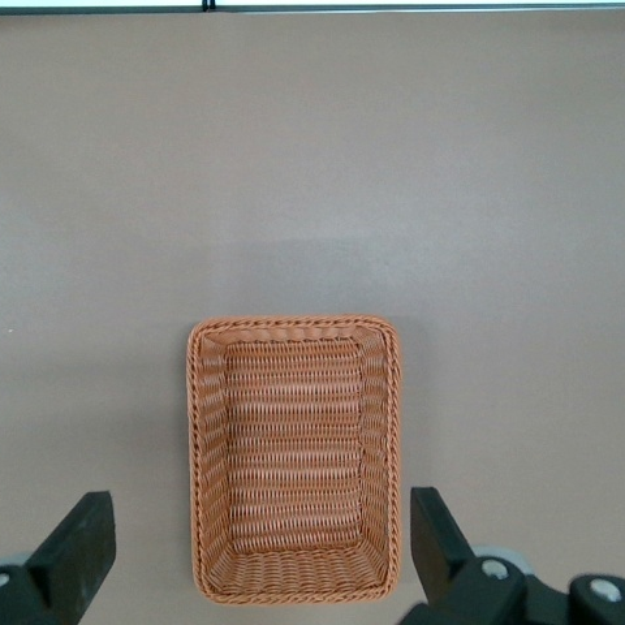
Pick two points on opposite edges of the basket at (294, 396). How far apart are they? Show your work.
Physical span ≈ 24.2 cm
Edge pixels: (190, 461), (398, 458)
Span in pixels = √((398 − 190)² + (461 − 458)²) = 208 px
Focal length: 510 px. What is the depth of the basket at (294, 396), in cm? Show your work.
Depth = focal length × physical span / span in pixels = 510 × 24.2 / 208 = 59.3 cm
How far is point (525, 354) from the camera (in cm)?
63.7
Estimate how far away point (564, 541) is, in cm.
64.8
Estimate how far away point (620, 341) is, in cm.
63.6
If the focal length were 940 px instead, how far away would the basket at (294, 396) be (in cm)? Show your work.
Depth = focal length × physical span / span in pixels = 940 × 24.2 / 208 = 109.4 cm
